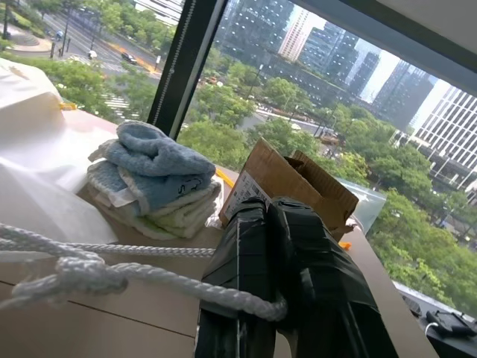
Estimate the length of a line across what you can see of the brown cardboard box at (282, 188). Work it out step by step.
Actual size: about 16.9 cm
Edge pixels: (237, 179), (355, 204)
Apparent size = sqrt((355 - 237)^2 + (204 - 179)^2) = 121 px
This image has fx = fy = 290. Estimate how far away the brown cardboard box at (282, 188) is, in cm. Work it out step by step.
Distance = focal length * actual size / apparent size = 290 * 16.9 / 121 = 40.5 cm
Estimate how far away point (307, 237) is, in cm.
6.5
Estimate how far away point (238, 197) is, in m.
0.434
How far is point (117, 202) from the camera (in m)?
0.320
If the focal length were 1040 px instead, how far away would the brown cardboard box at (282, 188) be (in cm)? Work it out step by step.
Distance = focal length * actual size / apparent size = 1040 * 16.9 / 121 = 145.3 cm
